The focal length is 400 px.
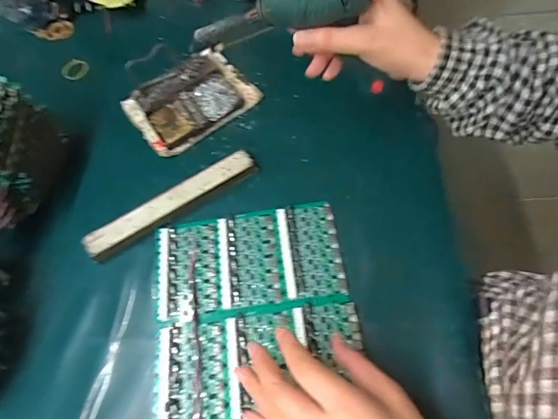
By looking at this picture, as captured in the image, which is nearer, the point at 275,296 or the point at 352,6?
the point at 352,6

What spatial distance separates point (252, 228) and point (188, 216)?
7.3cm

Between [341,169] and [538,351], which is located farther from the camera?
[341,169]

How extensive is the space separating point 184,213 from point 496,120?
12.75 inches

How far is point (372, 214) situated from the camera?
42.7cm

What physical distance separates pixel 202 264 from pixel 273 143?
0.537ft

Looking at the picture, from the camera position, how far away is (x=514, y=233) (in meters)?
0.88

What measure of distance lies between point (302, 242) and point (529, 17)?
62.66 inches

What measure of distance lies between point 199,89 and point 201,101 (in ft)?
0.07

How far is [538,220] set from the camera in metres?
0.86

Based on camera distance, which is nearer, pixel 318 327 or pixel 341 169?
pixel 318 327

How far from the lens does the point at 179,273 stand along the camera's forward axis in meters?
0.41

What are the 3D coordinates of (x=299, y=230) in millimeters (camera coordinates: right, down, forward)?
(21, 22, 419)

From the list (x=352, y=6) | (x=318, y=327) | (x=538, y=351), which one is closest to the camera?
(x=538, y=351)

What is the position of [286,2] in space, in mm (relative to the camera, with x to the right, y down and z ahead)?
(6, -172, 336)

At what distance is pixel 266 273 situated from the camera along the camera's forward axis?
401mm

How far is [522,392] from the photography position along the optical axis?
0.834 ft

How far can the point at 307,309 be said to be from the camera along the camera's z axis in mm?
378

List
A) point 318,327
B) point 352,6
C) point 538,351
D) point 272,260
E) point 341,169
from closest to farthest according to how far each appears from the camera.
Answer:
1. point 538,351
2. point 352,6
3. point 318,327
4. point 272,260
5. point 341,169

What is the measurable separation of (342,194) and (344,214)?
0.081 ft

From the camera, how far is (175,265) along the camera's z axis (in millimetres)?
415

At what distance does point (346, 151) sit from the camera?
45.9 centimetres

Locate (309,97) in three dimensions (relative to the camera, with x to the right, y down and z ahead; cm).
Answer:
(3.7, -13.8, 49.6)
